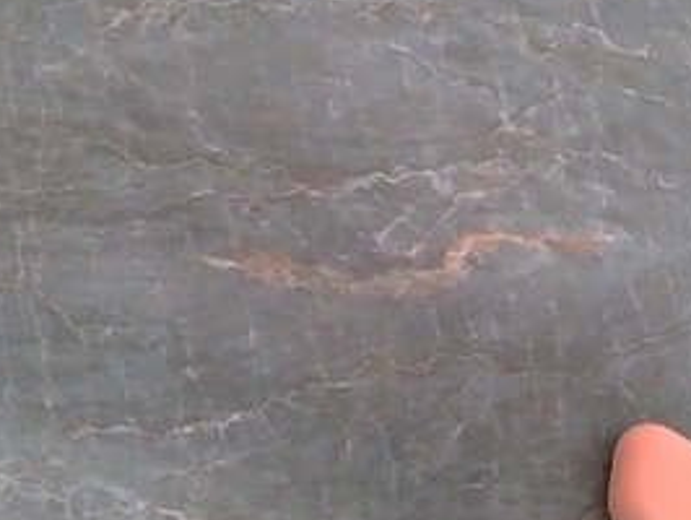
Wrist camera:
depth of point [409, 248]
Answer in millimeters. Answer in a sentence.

I'd say 363 mm.

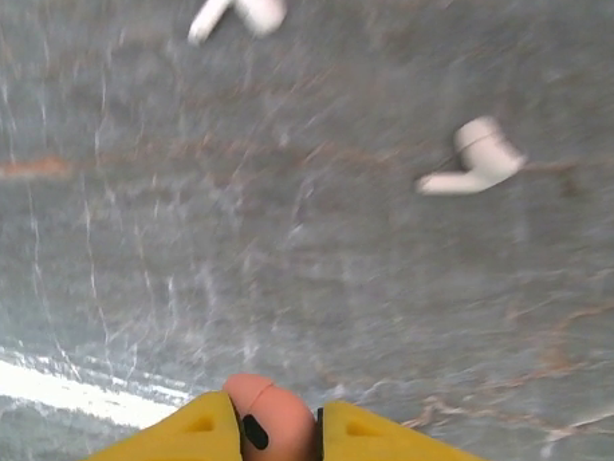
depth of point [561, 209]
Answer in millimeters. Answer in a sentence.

I'd say 188 mm.

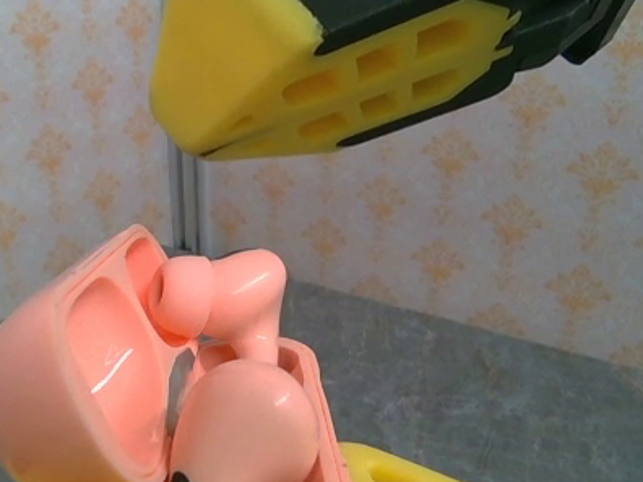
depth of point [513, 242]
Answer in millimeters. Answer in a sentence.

I'd say 689 mm.

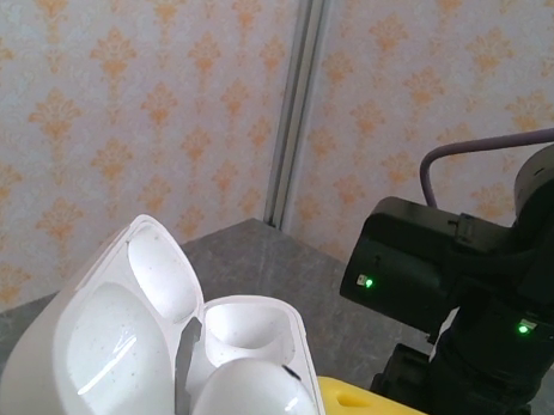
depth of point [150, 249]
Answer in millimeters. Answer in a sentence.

I'd say 84 mm.

